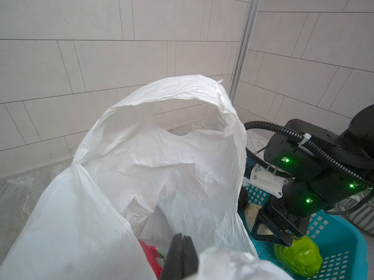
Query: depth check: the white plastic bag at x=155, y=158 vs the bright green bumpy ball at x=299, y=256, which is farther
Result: The bright green bumpy ball
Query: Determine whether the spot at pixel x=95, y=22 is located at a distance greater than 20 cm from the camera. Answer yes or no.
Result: Yes
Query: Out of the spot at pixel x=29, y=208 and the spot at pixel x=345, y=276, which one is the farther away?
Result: The spot at pixel x=29, y=208
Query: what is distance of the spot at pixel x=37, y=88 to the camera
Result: 43.8 cm
